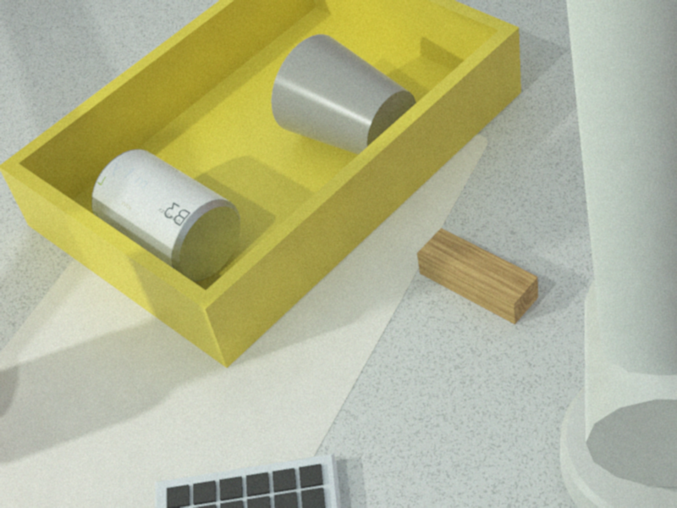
estimated depth of the block near (478, 275)	904 mm.
proximity winner the point at (114, 45) vs the can near (167, 213)	The can near (167, 213).
the cup near (335, 96) z-depth	981 mm.
Distance (the cup near (335, 96), the block near (478, 275))	201 mm.
depth to the point at (13, 116)	1151 mm.
3D dist the point at (450, 104) to the can near (167, 213)	255 mm.
farther from camera (the point at (96, 298) vs the point at (259, 492))	The point at (96, 298).
nearest pick (the point at (87, 18), the point at (450, 104))	The point at (450, 104).
